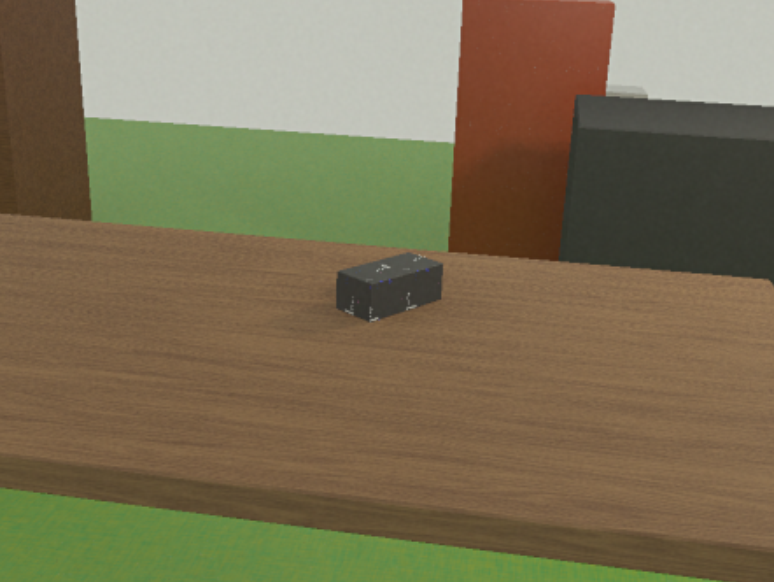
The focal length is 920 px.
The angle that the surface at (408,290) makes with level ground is 90 degrees.
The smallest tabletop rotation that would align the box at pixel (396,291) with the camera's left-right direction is 45 degrees.
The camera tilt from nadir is 70 degrees.
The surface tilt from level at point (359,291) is 89 degrees.
